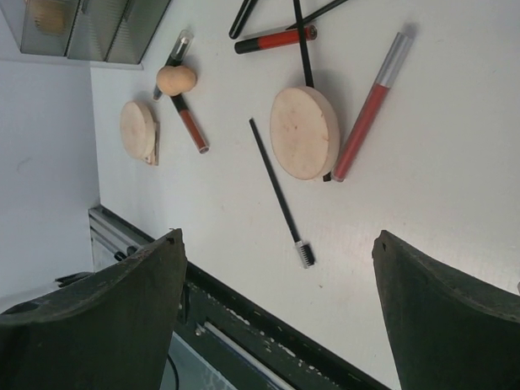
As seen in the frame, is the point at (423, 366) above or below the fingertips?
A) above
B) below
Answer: B
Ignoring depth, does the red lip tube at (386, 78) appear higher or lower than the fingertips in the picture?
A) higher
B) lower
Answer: A
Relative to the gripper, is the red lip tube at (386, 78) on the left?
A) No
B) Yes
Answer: A
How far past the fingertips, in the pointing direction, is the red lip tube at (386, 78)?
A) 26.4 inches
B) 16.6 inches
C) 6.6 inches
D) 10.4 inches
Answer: C
